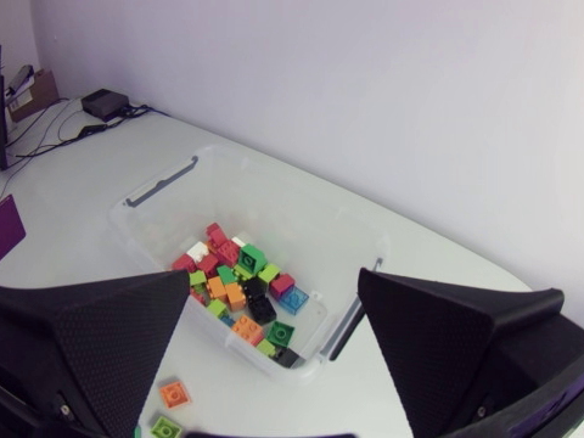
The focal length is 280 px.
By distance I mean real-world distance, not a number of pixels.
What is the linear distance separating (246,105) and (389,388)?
2.132 feet

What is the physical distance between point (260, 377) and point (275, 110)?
531 millimetres

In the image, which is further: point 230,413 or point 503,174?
point 503,174

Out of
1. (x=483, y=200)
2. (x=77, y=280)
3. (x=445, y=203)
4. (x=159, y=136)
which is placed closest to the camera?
(x=77, y=280)

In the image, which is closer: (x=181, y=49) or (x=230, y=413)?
(x=230, y=413)

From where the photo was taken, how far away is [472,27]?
0.918 feet

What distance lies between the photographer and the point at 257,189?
36.3 cm

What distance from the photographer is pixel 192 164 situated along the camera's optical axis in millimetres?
363

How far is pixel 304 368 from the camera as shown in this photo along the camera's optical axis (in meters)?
0.189

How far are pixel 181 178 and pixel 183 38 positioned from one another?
0.492 metres

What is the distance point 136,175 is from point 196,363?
0.461m

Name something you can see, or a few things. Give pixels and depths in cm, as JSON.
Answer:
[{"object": "container", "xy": [263, 183], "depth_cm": 35.2}]

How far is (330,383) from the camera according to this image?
1.084ft

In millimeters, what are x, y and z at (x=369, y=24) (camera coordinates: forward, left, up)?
(371, -136, 325)

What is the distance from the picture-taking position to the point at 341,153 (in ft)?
1.891

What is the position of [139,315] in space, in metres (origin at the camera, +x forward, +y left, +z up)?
(0.061, 0.039, -0.026)

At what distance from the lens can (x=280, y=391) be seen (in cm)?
31.9

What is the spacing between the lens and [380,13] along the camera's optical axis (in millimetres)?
347
